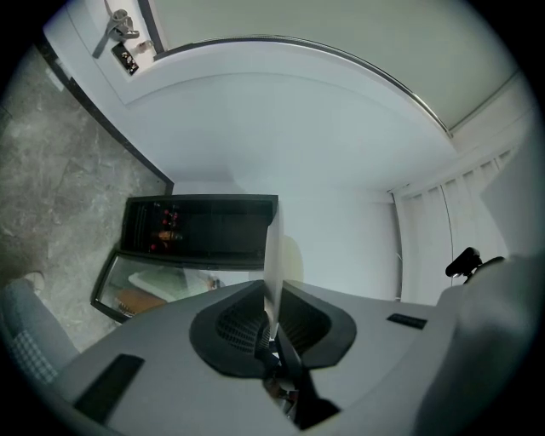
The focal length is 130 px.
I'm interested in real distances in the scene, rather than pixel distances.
Q1. Determine the distance from the spot at x=253, y=218 to the spot at x=226, y=201.
A1. My estimate is 28.8 centimetres.

Q2. distance between the spot at x=246, y=102 and the spot at x=278, y=162?
A2. 44.9 centimetres

Q3. the depth at the spot at x=278, y=162?
A3. I'd say 84.3 centimetres.

Q4. How far back from the lens is the spot at x=340, y=227?
A4. Roughly 114.7 centimetres from the viewpoint.

